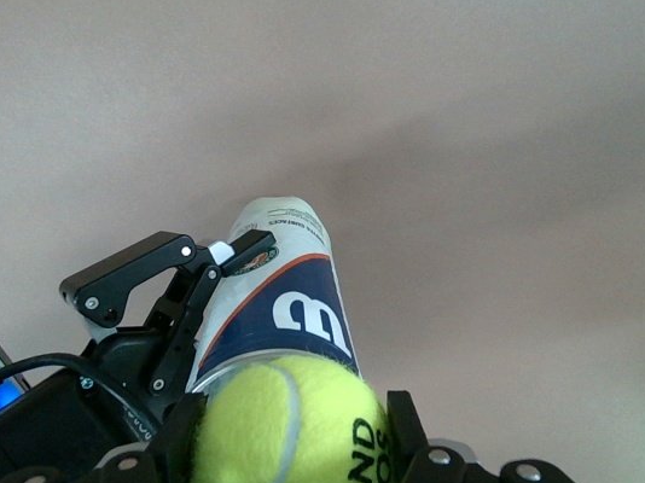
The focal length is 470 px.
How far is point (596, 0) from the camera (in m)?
0.34
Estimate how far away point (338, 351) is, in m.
0.17
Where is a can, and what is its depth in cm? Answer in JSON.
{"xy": [279, 308], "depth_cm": 18.1}
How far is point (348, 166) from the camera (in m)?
0.41
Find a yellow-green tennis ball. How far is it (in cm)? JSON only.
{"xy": [292, 443], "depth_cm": 11.5}
